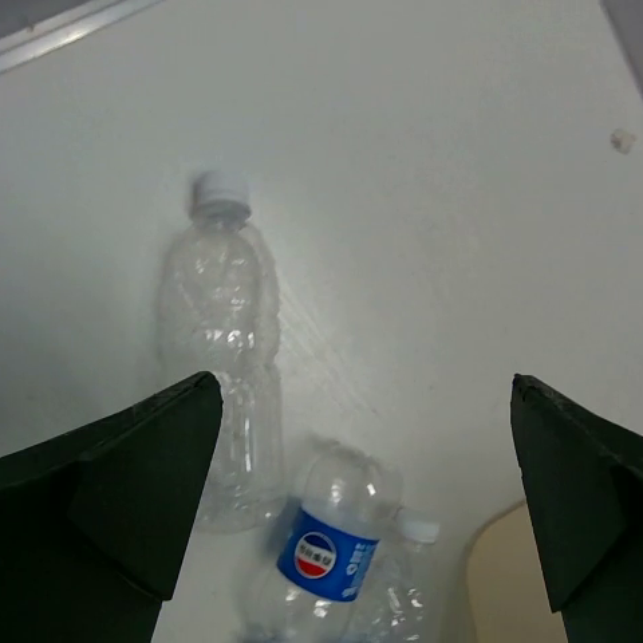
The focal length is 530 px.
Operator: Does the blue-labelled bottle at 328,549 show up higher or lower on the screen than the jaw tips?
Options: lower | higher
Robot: lower
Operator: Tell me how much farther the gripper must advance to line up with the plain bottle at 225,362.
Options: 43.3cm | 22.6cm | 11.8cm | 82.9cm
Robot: 11.8cm
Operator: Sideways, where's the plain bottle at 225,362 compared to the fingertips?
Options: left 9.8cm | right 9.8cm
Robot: left 9.8cm
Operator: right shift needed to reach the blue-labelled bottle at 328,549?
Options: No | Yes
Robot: No
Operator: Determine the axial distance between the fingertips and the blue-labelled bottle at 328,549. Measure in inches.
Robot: 0.6in
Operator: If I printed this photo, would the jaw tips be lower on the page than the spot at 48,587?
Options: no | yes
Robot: no
